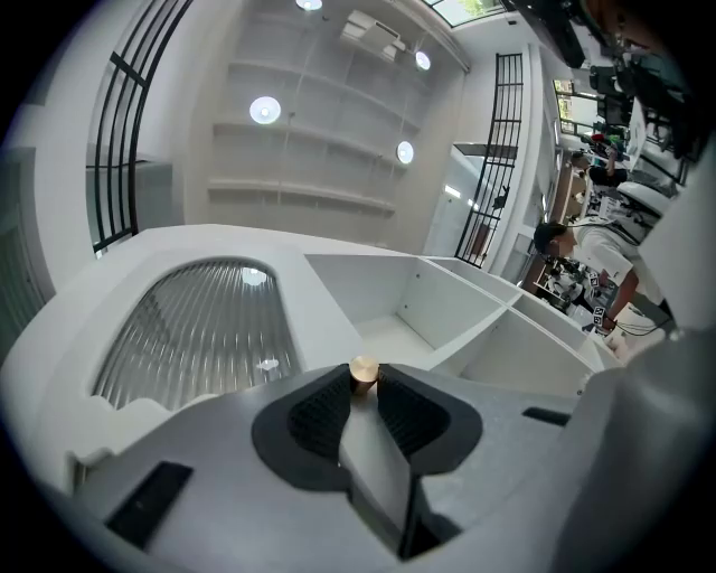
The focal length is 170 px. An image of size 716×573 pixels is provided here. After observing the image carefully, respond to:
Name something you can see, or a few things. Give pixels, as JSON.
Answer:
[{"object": "ribbed glass", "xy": [203, 326]}]

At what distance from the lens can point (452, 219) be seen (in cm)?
498.5

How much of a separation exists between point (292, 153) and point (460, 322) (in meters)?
4.544

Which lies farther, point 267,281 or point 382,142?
point 382,142

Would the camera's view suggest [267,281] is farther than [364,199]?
No

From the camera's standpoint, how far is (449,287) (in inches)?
18.01

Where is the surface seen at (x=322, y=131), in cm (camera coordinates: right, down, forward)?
(-90.5, -361.3, 315.9)

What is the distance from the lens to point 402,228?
5.385 meters

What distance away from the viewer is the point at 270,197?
11.436 ft

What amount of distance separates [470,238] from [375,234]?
2896 millimetres

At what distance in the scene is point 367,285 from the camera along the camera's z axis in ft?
1.568

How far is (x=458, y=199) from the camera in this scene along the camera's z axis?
468.8 centimetres

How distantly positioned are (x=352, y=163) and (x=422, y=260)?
15.239 ft

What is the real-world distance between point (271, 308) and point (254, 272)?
88 millimetres

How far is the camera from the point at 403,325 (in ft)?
1.914

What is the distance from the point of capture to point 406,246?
5.541 metres

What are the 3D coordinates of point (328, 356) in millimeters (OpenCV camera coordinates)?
(-26, 58, 127)

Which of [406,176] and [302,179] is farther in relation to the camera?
[406,176]
